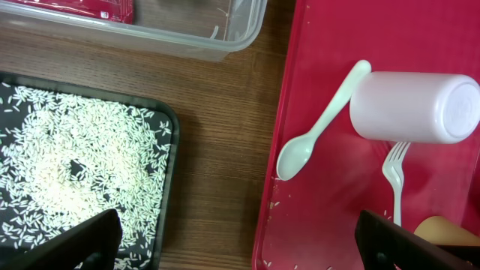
Estimate the left/right move needed to align the gripper with the spoon at column 295, row 153. right: 2.3 inches
My fingers vs the black tray at column 12, row 79: how far apart, left to right? left: 7.8 inches
For alignment with the red tray at column 410, row 34, how should the TCP move across and up or down in its own frame? right: 7.8 inches, then up: 2.1 inches
What is the depth gap between the gripper fingertips and the spoon at column 295, row 153, along the approach direction only? 6.1 inches
how far ahead of the gripper tips is the black tray at column 12, row 79 along its axis 5.5 inches
